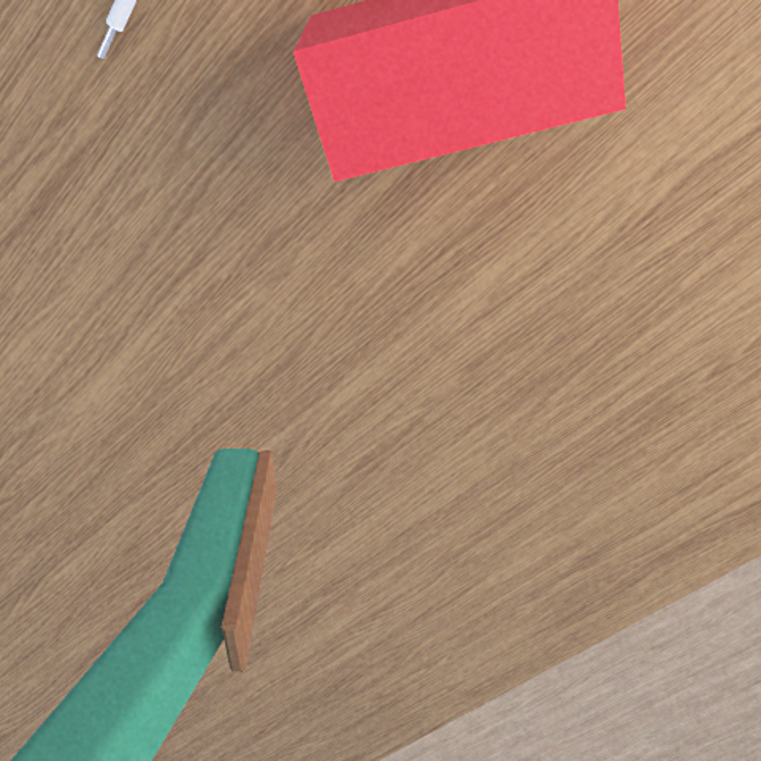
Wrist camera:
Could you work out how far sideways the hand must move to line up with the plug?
Left: 160 mm
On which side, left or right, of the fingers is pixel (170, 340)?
Left
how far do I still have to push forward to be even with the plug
About 312 mm
